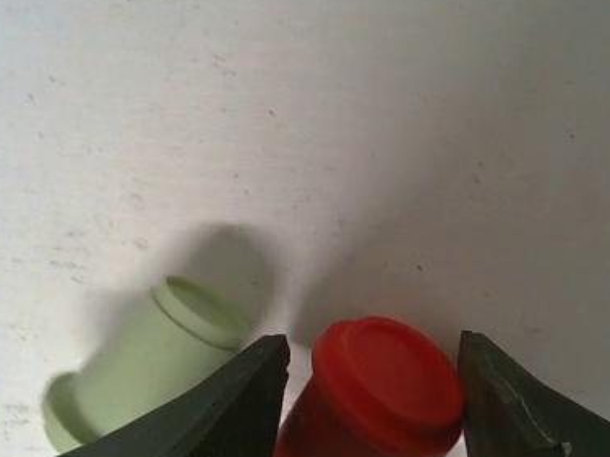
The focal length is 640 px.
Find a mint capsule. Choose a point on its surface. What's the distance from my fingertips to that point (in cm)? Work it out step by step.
Where the fingertips would meet: at (348, 355), depth ≈ 14.9 cm
Mint capsule: at (150, 355), depth ≈ 13.8 cm
Ahead = object depth - fingertip depth = 13.8 - 14.9 = -1.1 cm
Right of the fingertips ≈ -4.3 cm
Down from the fingertips ≈ -0.1 cm
Straight-line distance = √(ahead² + right² + down²) = √((-1.1)² + (-4.3)² + (-0.1)²) = 4.4 cm
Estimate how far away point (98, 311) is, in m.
0.16
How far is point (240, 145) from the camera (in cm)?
14.9
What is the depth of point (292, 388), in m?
0.16
